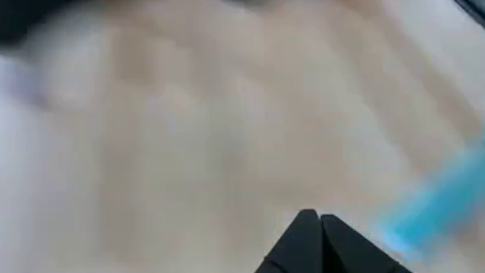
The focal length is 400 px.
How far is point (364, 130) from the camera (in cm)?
27.4
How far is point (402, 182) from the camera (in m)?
0.24
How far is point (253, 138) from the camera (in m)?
0.27
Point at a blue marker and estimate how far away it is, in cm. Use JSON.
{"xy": [472, 180], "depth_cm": 24.1}
